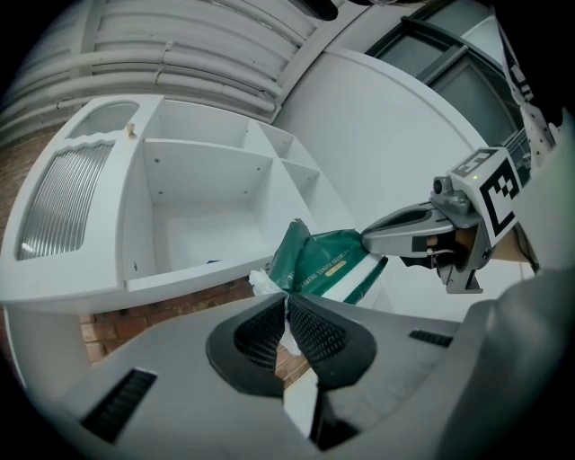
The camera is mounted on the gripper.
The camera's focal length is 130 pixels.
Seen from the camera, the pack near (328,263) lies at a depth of 14 cm.
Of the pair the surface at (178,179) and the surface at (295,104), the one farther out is the surface at (295,104).
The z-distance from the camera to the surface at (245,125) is 54 cm.
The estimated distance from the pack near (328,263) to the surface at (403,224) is 10 cm.
